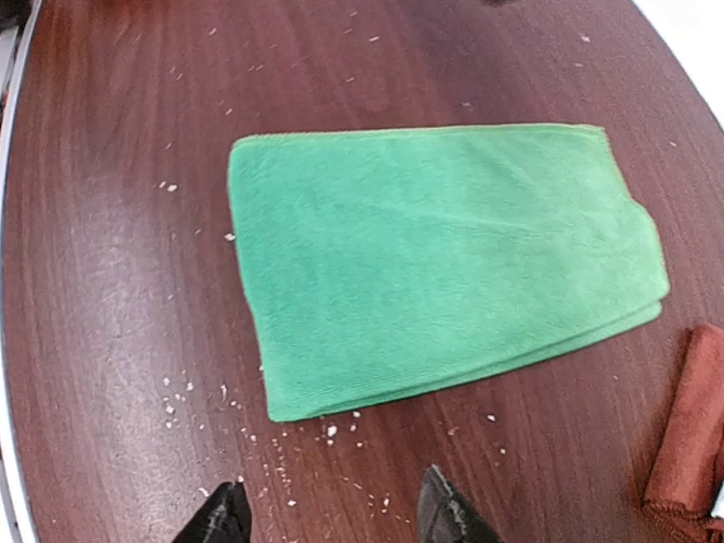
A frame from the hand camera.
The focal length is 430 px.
> The green cloth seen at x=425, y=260, left or right of the fingertips, and how much, in centimetres?
About 5.2 cm right.
> Given the gripper's current pointing direction, how far ahead of the fingertips is the green cloth, in centimetres?
I'd say 15.9 cm.
